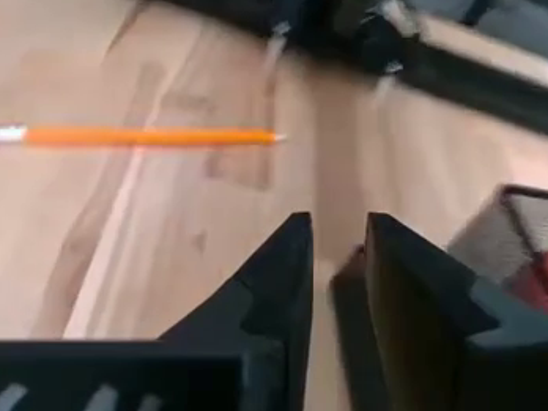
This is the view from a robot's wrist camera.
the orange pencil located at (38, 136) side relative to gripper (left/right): Left
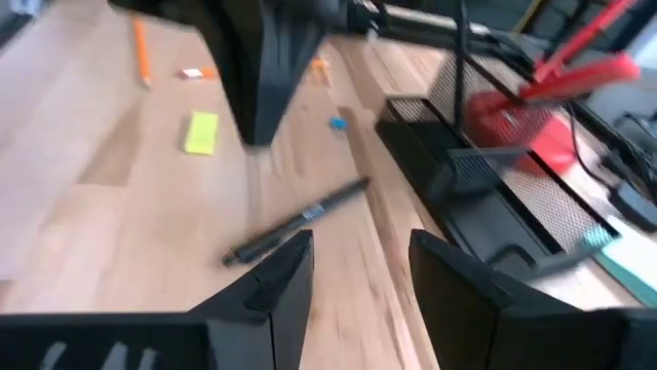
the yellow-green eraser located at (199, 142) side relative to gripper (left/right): Left
